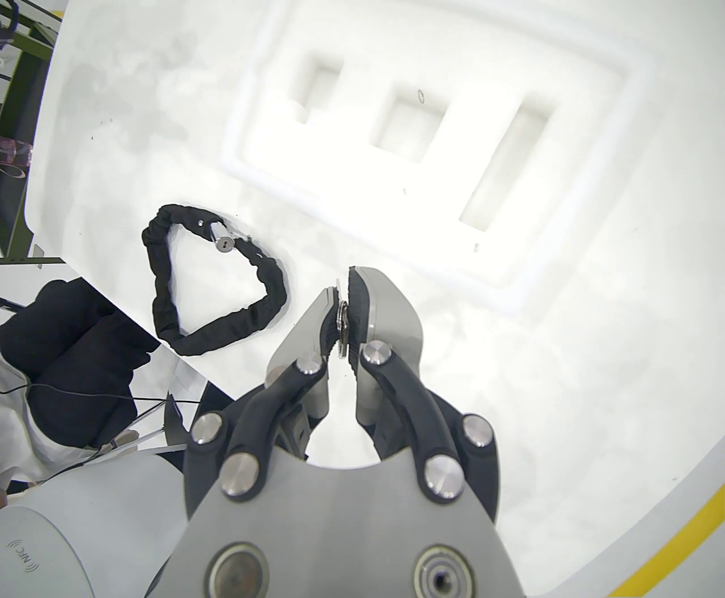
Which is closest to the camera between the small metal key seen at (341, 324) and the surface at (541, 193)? small metal key seen at (341, 324)
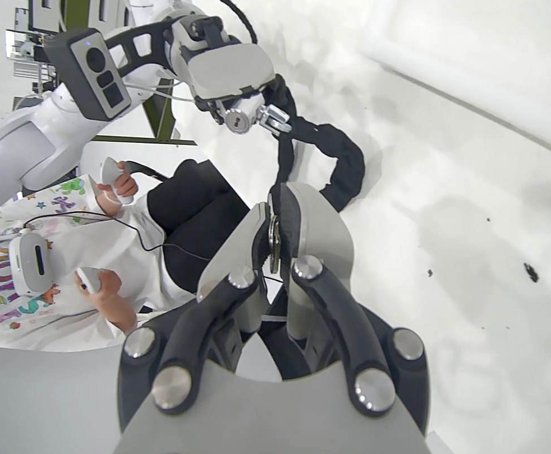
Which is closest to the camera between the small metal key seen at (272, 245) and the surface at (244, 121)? small metal key seen at (272, 245)
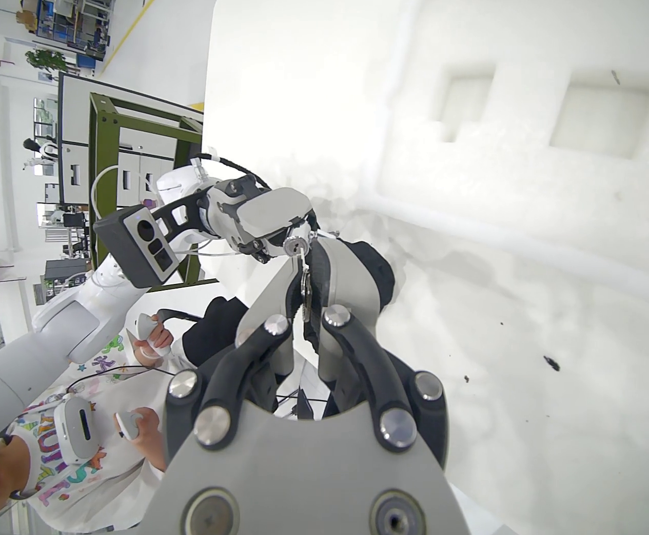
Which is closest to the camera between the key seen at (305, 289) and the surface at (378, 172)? key seen at (305, 289)
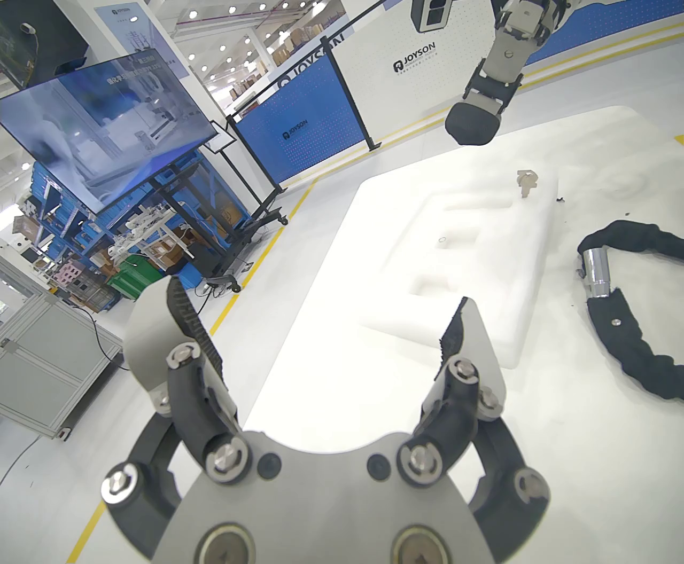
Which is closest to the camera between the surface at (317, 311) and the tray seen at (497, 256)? tray seen at (497, 256)
